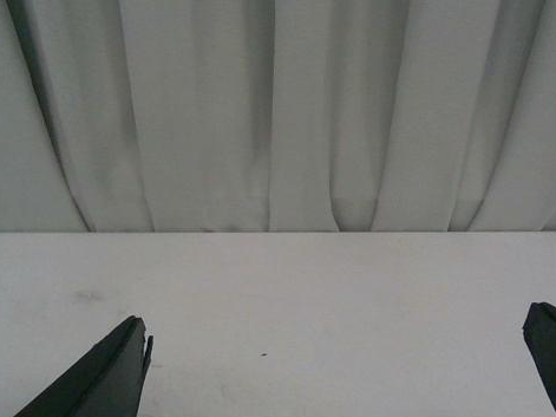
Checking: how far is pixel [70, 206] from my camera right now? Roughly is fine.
It's about 567mm away.

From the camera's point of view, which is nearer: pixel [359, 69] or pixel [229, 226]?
Pixel [359, 69] is the nearer one.

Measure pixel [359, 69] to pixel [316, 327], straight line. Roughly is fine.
roughly 256mm

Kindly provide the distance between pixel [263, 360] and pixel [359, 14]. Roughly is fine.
My estimate is 327mm.

